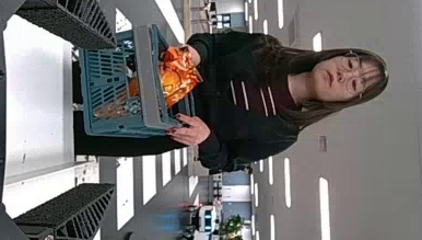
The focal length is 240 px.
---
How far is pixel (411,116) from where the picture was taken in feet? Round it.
That's 7ft.
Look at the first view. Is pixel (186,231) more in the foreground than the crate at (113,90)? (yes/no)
No.
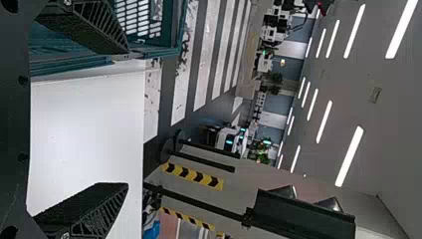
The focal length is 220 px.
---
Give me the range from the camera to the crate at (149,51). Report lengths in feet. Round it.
Looks like 1ft.
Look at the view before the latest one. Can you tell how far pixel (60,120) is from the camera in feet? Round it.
Roughly 2ft.
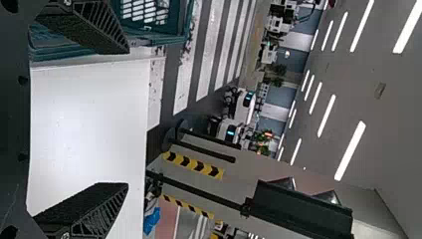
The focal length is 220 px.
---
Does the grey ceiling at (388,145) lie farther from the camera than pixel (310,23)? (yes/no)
No.
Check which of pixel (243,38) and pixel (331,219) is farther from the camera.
Pixel (243,38) is the more distant one.
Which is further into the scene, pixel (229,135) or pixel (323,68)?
Pixel (323,68), I'd say.
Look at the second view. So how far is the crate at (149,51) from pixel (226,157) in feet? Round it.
~10ft
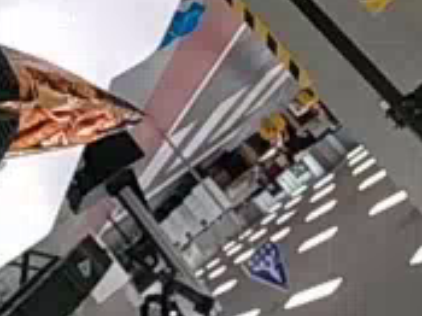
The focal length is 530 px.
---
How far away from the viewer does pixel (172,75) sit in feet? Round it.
13ft, roughly.
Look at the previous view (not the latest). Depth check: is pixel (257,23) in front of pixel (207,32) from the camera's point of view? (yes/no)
No.
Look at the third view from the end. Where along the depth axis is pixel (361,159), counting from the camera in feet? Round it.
About 11ft.
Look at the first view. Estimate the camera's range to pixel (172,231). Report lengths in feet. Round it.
About 16ft from the camera.
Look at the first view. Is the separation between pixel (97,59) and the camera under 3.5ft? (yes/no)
Yes.
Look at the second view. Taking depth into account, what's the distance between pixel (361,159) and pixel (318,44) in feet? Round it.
It's about 28ft.
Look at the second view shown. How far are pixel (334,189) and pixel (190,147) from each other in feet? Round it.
The distance is about 7ft.
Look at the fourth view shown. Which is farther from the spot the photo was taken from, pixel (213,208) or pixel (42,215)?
Pixel (213,208), by depth.
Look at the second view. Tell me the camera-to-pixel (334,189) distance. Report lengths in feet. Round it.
The camera is 9ft from pixel (334,189).
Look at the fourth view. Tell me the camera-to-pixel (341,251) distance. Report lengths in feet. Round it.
About 23ft from the camera.
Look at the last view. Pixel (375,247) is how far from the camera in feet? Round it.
20ft.
